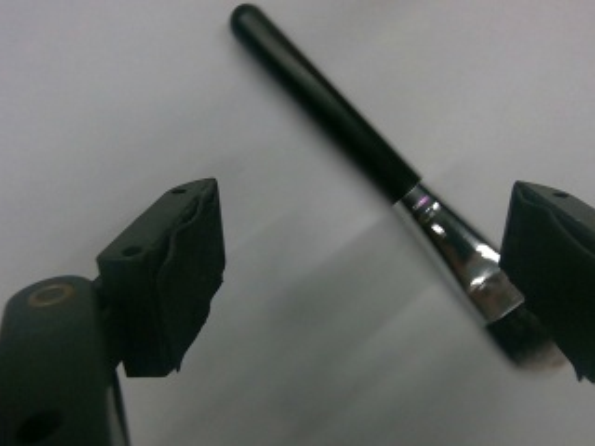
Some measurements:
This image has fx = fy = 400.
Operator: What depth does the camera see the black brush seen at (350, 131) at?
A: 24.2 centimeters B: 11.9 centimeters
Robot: B
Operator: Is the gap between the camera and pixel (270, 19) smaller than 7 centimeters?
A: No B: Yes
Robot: A
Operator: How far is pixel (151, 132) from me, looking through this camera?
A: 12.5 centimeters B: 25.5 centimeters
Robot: A
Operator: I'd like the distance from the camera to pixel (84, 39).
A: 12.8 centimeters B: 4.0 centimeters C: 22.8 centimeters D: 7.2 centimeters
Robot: A
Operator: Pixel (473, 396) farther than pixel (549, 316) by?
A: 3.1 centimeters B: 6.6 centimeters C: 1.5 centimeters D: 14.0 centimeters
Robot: A
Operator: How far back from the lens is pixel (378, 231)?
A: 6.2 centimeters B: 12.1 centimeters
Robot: B
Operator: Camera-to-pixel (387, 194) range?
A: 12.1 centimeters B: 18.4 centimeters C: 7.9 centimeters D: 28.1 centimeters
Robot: A
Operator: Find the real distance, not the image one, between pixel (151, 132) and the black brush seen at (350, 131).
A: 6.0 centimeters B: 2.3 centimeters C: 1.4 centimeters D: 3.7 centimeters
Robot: A
